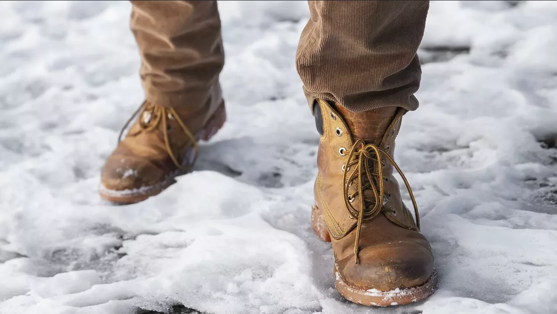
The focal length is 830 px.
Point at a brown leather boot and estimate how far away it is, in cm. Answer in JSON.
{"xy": [383, 215], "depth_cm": 98.3}
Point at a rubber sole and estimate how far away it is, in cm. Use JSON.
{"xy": [171, 177], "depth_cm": 124.0}
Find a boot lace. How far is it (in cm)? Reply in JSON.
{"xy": [368, 183], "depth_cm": 99.2}
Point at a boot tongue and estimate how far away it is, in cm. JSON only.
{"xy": [367, 123], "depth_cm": 97.6}
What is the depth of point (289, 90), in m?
1.549
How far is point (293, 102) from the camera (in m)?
1.499
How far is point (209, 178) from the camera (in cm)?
122.6
